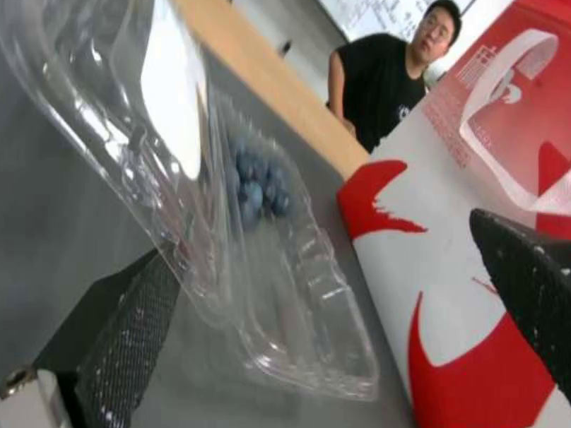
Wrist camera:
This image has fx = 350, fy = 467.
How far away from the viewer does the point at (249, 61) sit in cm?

46.9 cm

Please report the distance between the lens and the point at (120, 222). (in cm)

17.7 cm

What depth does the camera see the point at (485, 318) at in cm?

28.1 cm

